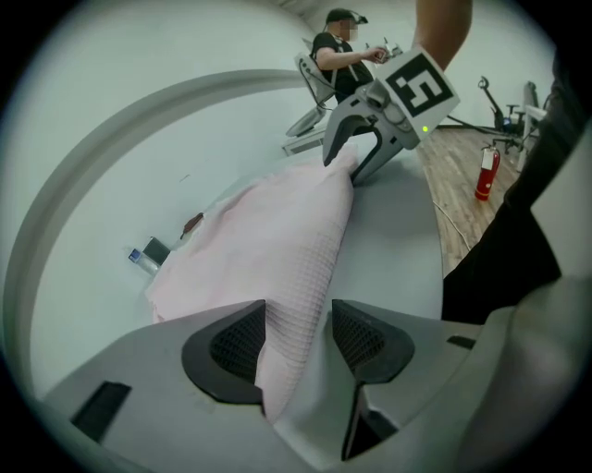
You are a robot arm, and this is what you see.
- Seen from the camera, which is farther off, point x=190, y=171 or point x=246, y=325?
- point x=190, y=171
- What's the straight distance from point x=190, y=171 over to point x=245, y=134? I need it in cm.
- 52.5 cm
- From where this photo was taken, how far away is point x=226, y=314? I need it in cm.
- 6.2 cm
- Taking 200 cm as the threshold, is point x=245, y=134 beyond it from the camera?
- no
